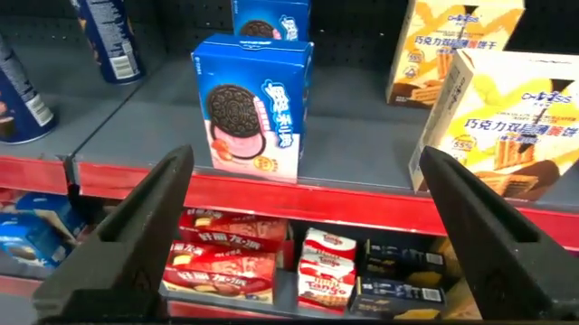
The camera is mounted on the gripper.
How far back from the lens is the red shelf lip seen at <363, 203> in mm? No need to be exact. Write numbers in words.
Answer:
Three hundred thirty-two millimetres.
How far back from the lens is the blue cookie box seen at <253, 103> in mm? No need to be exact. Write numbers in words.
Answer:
Two hundred seventy-one millimetres.
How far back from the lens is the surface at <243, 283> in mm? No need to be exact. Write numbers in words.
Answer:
Six hundred nineteen millimetres.
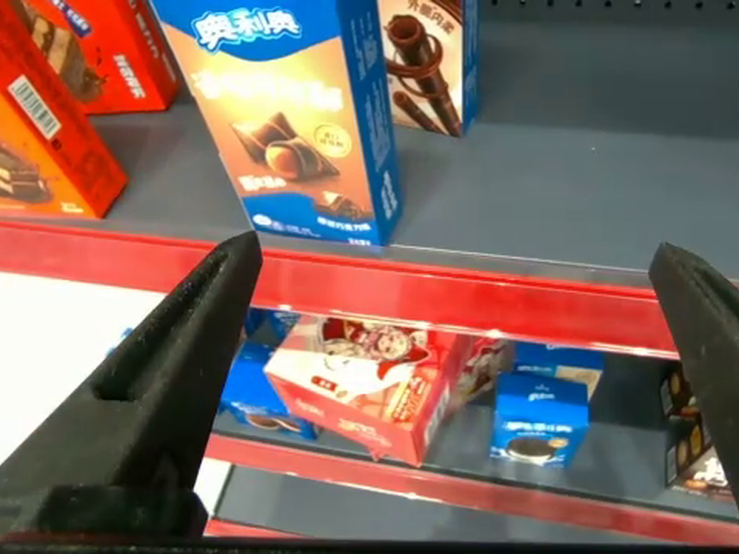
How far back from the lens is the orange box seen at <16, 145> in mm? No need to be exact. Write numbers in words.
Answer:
Two hundred ninety-six millimetres.
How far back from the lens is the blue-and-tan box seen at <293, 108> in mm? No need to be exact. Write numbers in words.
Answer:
Two hundred twenty-eight millimetres.
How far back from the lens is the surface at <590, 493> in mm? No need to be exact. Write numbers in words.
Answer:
Five hundred fifty-eight millimetres.
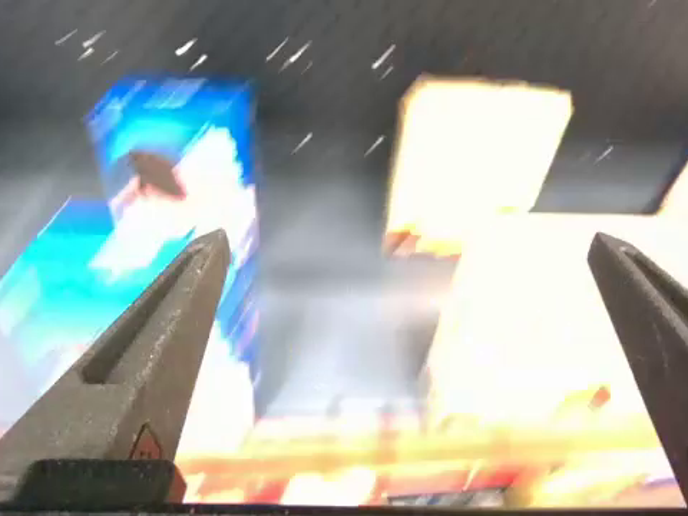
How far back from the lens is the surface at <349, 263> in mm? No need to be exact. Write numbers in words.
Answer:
Four hundred forty-six millimetres.
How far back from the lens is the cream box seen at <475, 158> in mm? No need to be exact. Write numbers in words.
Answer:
Three hundred ninety-seven millimetres.
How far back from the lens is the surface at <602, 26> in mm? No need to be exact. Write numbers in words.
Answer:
Four hundred fifty-nine millimetres.
